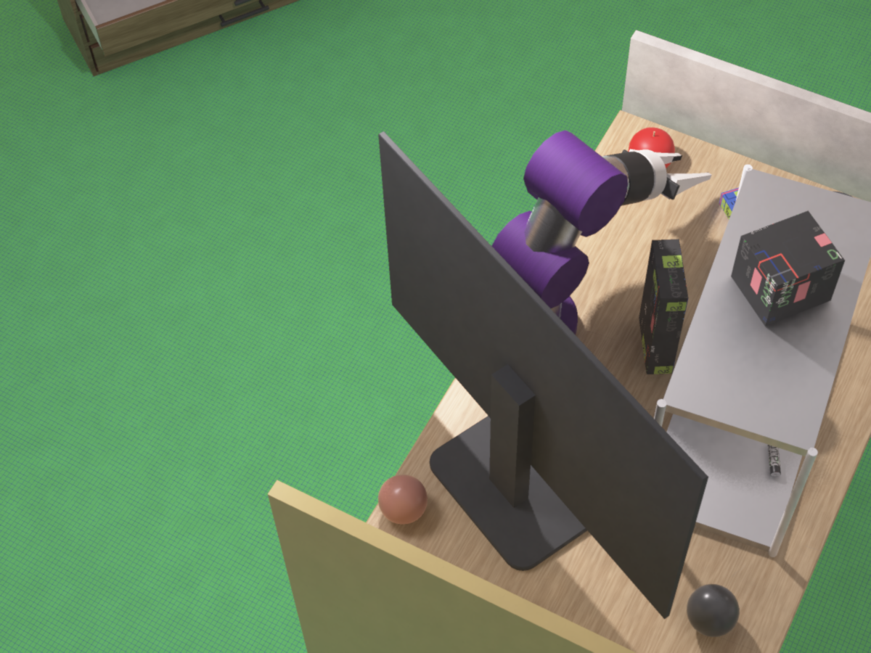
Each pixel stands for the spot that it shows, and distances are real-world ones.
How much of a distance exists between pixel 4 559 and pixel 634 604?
4.939ft

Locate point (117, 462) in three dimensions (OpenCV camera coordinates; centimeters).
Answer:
(-65.8, 28.2, 303.3)

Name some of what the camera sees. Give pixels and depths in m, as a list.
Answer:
- box [787, 268]: 1.760 m
- ball [713, 610]: 1.836 m

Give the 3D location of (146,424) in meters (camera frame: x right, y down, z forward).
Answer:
(-0.609, 0.207, 3.082)

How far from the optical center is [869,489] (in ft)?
9.72

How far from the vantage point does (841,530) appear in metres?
2.91

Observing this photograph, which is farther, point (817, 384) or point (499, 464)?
point (499, 464)

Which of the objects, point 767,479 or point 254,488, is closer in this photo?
point 767,479

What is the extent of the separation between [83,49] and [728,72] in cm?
189.4

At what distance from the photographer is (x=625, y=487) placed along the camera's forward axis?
1.68m

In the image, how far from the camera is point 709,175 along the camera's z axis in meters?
2.16

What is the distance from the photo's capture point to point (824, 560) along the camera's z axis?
2.88 meters

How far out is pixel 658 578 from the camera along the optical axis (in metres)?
1.74

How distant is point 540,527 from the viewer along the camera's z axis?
196.4 centimetres

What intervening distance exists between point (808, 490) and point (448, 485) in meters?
0.49

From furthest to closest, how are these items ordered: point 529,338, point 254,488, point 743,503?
point 254,488, point 743,503, point 529,338

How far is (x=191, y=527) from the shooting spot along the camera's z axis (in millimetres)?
2946

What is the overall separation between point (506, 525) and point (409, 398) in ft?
3.78
